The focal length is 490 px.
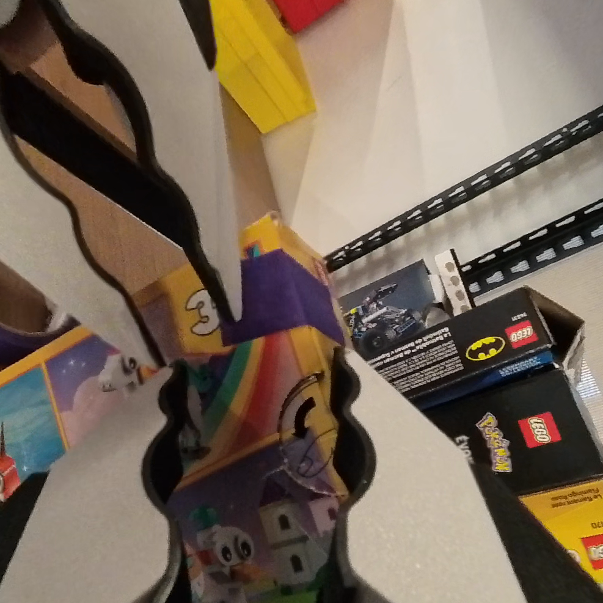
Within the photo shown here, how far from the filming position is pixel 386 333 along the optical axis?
0.557 metres

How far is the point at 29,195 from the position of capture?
0.116m

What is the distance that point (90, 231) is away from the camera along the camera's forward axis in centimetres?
39.2

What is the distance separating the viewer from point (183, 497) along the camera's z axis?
15.0 cm

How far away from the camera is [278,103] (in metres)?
0.924

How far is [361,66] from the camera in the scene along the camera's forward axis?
94.0cm
